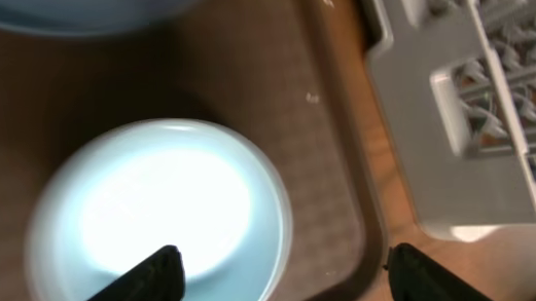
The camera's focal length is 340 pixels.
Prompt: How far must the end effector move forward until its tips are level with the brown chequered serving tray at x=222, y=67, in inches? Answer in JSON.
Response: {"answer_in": 6.6}

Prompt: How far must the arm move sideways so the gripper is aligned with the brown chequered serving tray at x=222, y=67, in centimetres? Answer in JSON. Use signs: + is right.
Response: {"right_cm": -4.3}

